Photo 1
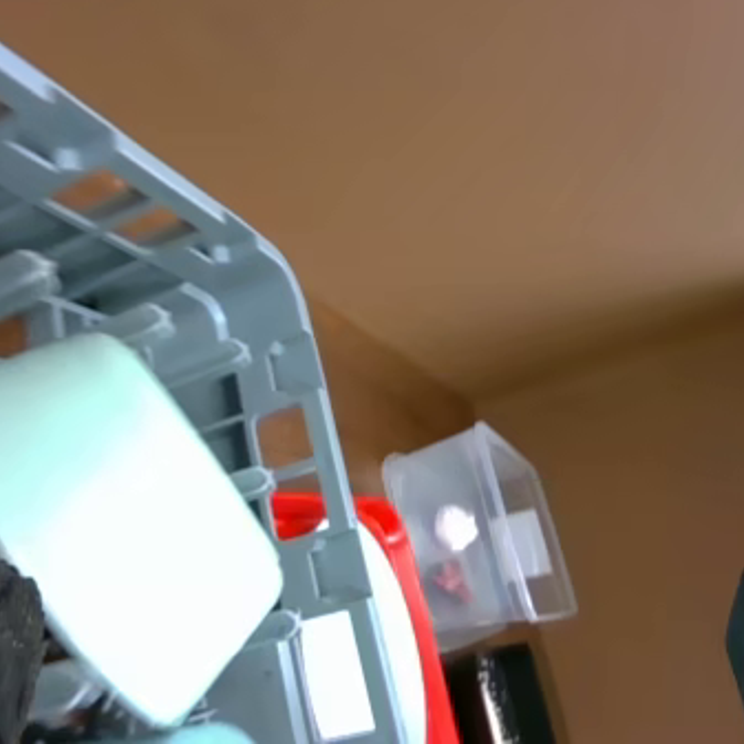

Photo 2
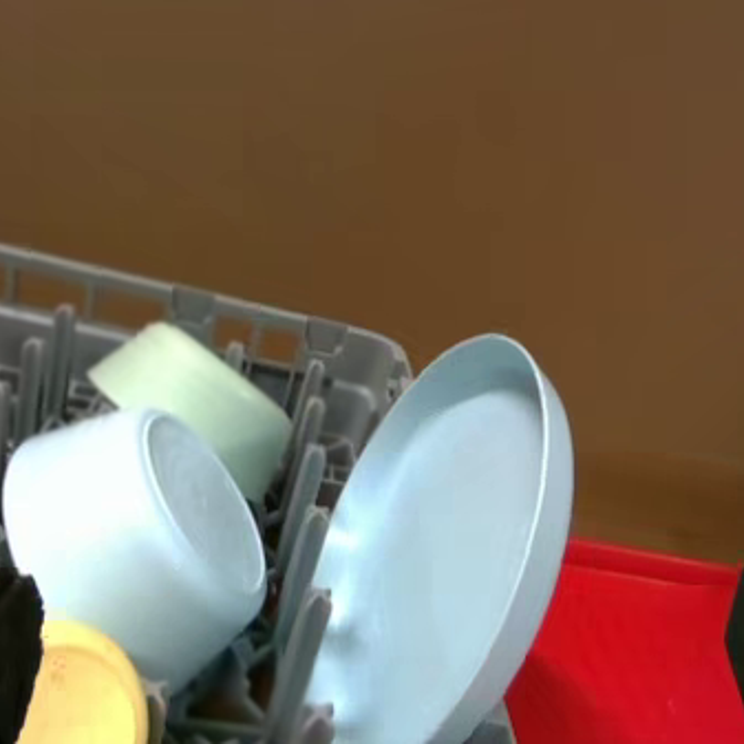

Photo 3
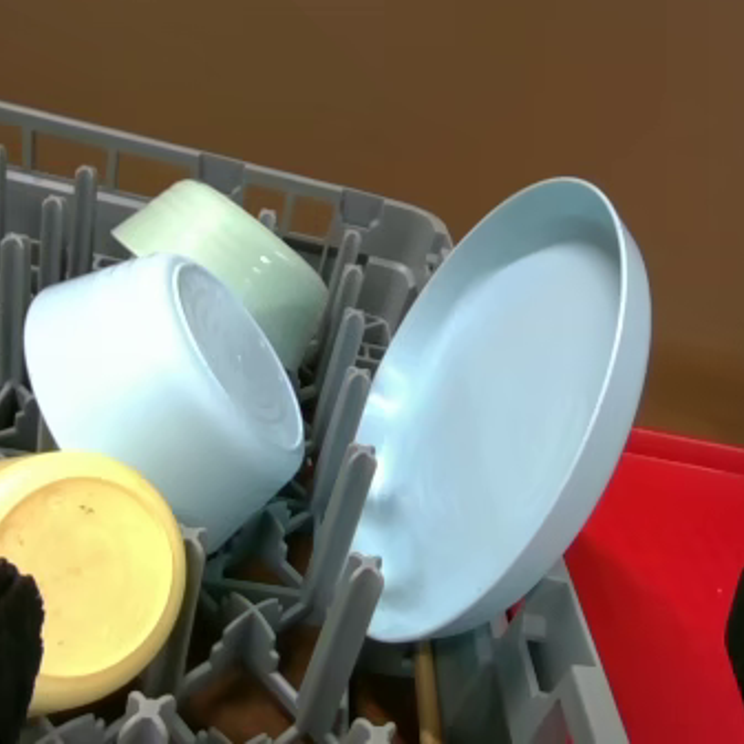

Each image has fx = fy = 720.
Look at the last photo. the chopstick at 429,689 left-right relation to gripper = Right
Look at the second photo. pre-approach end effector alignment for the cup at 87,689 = 3.1 inches left / 3.6 inches down
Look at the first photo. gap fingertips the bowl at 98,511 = 3.6 inches
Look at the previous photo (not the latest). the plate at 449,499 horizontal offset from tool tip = 1.1 inches right
